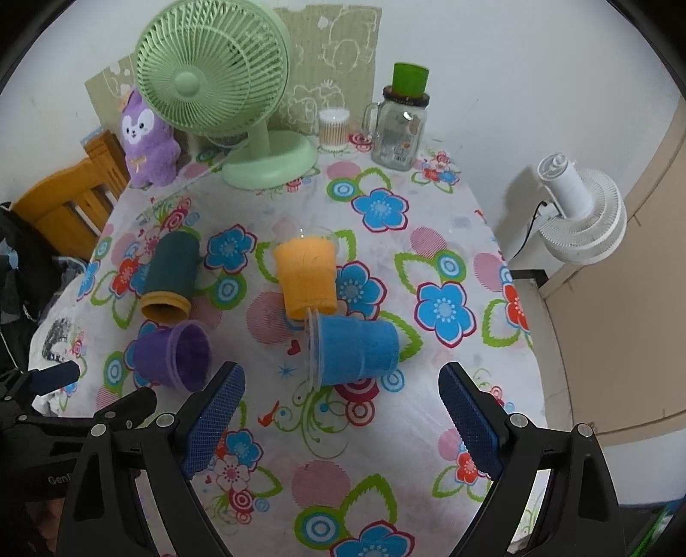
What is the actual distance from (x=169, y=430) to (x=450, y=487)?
0.901 feet

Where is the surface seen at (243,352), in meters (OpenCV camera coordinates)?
(-0.107, 0.065, 0.272)

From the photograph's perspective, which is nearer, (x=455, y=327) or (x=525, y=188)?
(x=455, y=327)

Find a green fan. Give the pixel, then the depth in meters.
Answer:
(240, 112), 0.239 meters

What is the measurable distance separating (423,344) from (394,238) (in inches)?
5.84

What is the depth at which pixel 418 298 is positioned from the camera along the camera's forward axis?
0.306m

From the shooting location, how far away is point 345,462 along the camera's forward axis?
22.3cm

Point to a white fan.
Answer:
[579, 210]

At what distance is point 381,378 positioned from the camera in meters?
0.263

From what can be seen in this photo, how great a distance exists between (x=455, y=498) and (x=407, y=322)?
0.702 feet

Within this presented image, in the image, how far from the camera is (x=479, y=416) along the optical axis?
2.94 inches

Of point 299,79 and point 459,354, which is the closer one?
point 459,354

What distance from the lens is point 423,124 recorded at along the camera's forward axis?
1.123 ft

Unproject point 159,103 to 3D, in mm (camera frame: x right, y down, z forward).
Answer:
(-237, -248, 215)

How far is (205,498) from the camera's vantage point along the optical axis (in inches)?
7.54

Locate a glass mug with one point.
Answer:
[399,129]

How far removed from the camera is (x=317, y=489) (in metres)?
0.208

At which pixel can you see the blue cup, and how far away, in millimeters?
(354, 349), 216 millimeters

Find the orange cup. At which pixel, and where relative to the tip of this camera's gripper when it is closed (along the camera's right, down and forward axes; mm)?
(307, 277), offset (-34, -52, 126)

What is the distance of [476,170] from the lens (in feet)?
1.884

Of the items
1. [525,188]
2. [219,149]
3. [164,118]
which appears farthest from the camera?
[525,188]

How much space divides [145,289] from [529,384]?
0.478 metres
